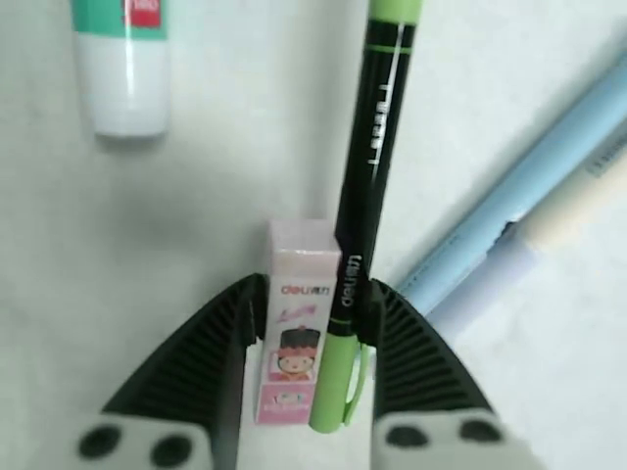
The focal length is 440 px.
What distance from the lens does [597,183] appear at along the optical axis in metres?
0.146

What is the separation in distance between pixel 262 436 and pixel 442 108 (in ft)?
0.558

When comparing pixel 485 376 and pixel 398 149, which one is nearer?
pixel 398 149

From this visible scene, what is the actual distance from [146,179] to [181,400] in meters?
0.091

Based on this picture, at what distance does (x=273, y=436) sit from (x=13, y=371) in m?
0.123

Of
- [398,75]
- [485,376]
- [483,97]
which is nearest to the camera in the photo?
[398,75]

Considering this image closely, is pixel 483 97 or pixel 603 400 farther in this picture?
pixel 603 400

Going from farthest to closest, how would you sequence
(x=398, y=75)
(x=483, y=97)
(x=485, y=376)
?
1. (x=485, y=376)
2. (x=483, y=97)
3. (x=398, y=75)

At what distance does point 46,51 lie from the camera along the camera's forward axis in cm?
13.6

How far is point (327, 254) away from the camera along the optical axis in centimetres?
12.2

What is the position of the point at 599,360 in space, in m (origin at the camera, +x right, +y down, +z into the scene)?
(0.118, 0.054, 0.189)

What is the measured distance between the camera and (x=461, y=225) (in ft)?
0.523

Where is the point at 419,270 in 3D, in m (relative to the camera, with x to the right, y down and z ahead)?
(0.036, 0.013, 0.167)

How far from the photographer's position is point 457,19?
129 millimetres

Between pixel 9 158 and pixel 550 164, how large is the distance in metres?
0.182

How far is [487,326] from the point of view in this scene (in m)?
0.181

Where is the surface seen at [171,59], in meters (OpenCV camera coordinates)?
(-0.047, -0.054, 0.136)

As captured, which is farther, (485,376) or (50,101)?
(485,376)

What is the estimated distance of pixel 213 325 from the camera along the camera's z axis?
0.112 metres

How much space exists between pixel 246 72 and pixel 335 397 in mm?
109

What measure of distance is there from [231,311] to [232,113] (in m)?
0.065

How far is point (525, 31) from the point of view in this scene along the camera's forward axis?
131mm

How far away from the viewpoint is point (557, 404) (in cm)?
20.1
